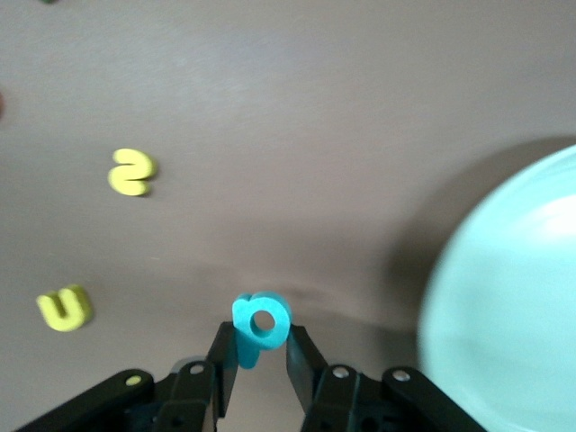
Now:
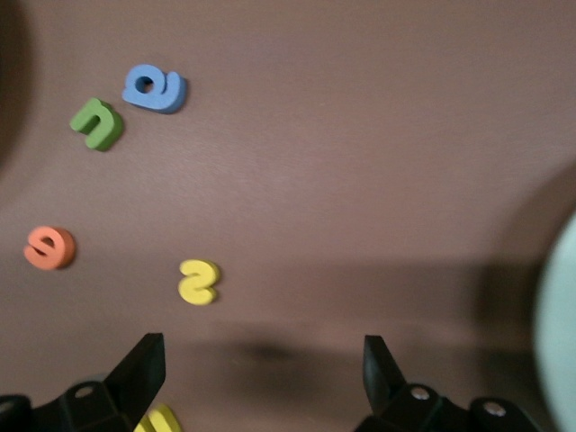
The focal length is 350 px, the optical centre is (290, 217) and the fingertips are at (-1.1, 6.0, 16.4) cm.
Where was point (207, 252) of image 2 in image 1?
[147, 145]
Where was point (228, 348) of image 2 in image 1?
[149, 245]
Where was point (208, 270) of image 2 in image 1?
[144, 163]
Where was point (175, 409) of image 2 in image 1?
[89, 292]
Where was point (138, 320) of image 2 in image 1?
[60, 198]
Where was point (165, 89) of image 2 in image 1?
out of view
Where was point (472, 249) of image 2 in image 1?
[399, 209]
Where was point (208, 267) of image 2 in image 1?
[145, 160]
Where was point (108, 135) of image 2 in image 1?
out of view
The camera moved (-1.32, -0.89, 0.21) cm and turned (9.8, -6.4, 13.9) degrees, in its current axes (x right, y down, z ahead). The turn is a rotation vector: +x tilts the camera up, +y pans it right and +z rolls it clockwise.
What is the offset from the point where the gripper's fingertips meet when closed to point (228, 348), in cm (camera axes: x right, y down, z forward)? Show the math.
Same point in image 1: (149, 245)
Lens distortion: small
Without the rotation = (149, 245) rotated by (-9.8, 6.4, -13.9) degrees = (206, 333)
Parallax in x = 206 − 228 = -22 px
Pixels from centre = 206 − 290 = -84 px
Depth = (focal length × move right − pixels from centre × move ahead) / parallax = (350 × (-1.32) − (-84) × 0.21) / (-22) = (-462 − (-17.64)) / (-22) = -444.36 / (-22) = 20.2 cm
Right of the camera = (x − centre x) × depth / focal length = (228 − 290) × 20.2 / 350 = -3.6 cm
Down from the camera = (y − centre y) × depth / focal length = (348 − 217) × 20.2 / 350 = 7.6 cm
Offset = (right, down, depth) − fingertips = (-3.6, 7.6, 20.2) − (-1.1, 6.0, 16.4) = (-2.5, 1.6, 3.8) cm
Between the fingers? no
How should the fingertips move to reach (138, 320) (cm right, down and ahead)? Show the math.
Same point in image 1: (60, 198)
Lens distortion: small
Without the rotation = (60, 198) rotated by (-9.8, 6.4, -13.9) degrees = (118, 306)
Parallax in x = 118 − 138 = -20 px
Pixels from centre = 118 − 290 = -172 px
Depth = (focal length × move right − pixels from centre × move ahead) / parallax = (350 × (-1.32) − (-172) × 0.21) / (-20) = (-462 − (-36.12)) / (-20) = -425.88 / (-20) = 21.3 cm
Right of the camera ≈ -9.4 cm
Down from the camera ≈ 6.4 cm
Offset = (right, down, depth) − fingertips = (-9.4, 6.4, 21.3) − (-1.1, 6.0, 16.4) = (-8.3, 0.4, 4.9) cm
Between the fingers? no
